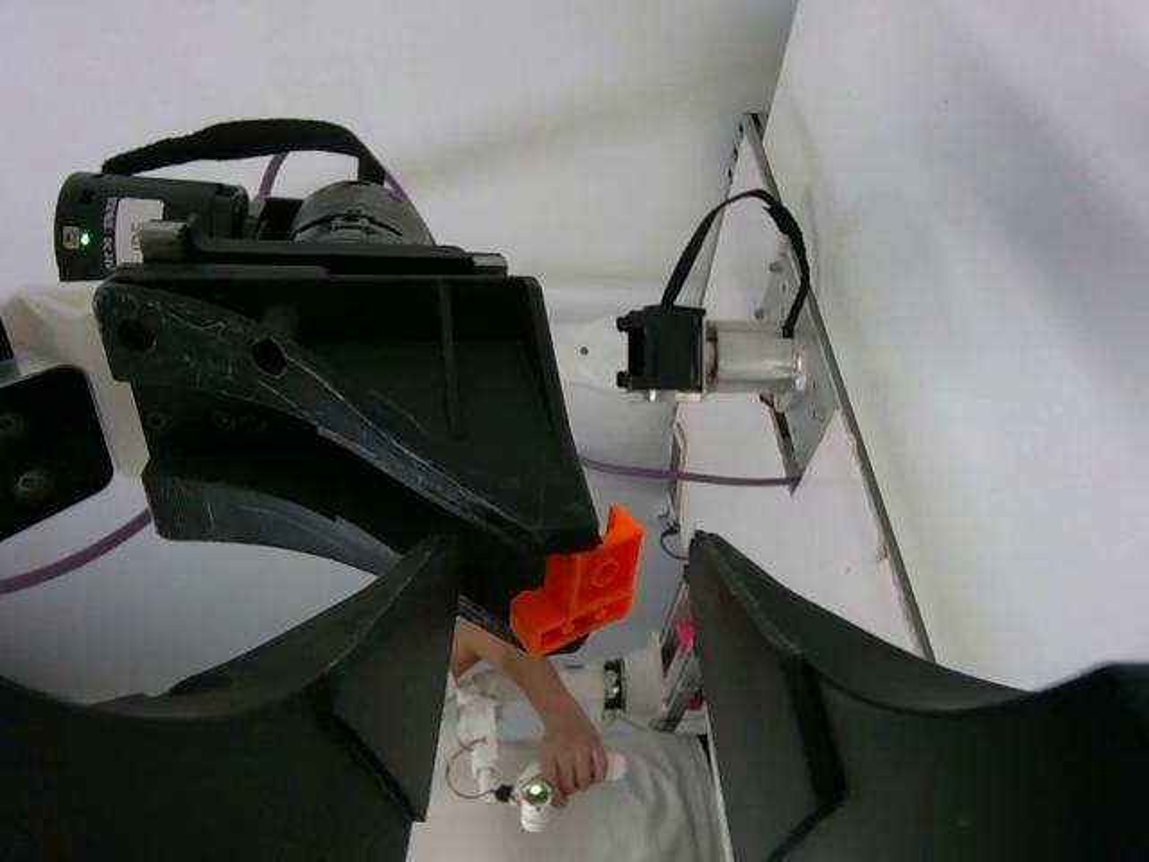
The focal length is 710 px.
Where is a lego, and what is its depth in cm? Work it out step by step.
Pixel: (578, 586)
Opposite edges: (517, 642), (642, 542)
Size in the image = √((642 - 517)² + (642 - 542)²) = 160 px
Physical size ≈ 3.1 cm
Distance from the camera = focal length · physical size / size in the image = 710 · 3.1 / 160 = 13.8 cm
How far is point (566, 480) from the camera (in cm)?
13.5
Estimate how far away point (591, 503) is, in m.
0.132
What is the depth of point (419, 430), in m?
0.143
